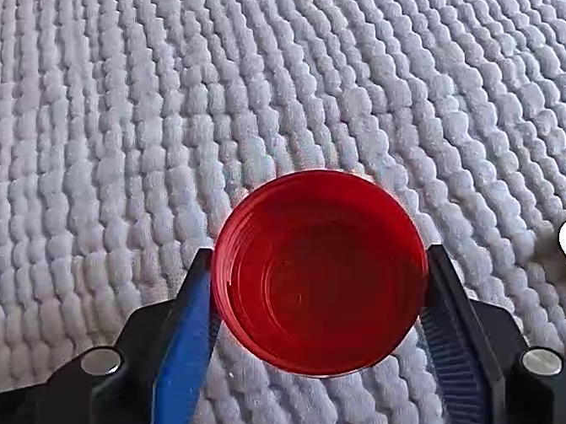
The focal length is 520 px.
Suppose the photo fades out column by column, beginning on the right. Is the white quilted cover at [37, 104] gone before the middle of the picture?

no

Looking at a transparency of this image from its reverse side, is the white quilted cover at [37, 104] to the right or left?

right

